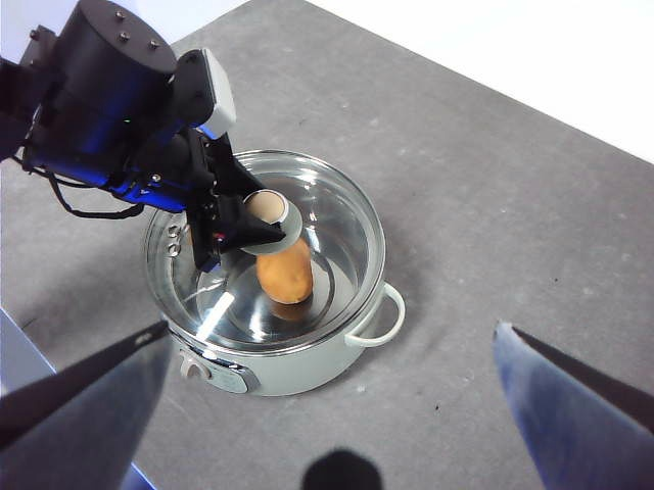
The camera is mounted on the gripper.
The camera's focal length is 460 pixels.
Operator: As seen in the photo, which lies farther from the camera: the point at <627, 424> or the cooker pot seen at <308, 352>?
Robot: cooker pot seen at <308, 352>
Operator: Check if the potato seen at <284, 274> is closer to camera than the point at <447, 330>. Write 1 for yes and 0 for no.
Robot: 1
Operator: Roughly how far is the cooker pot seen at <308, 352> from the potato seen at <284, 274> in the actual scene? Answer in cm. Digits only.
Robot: 10.3
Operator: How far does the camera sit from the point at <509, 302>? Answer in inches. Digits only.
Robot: 23.2
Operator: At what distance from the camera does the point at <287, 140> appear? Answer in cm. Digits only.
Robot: 75.4
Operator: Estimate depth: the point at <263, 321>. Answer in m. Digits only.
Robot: 0.524
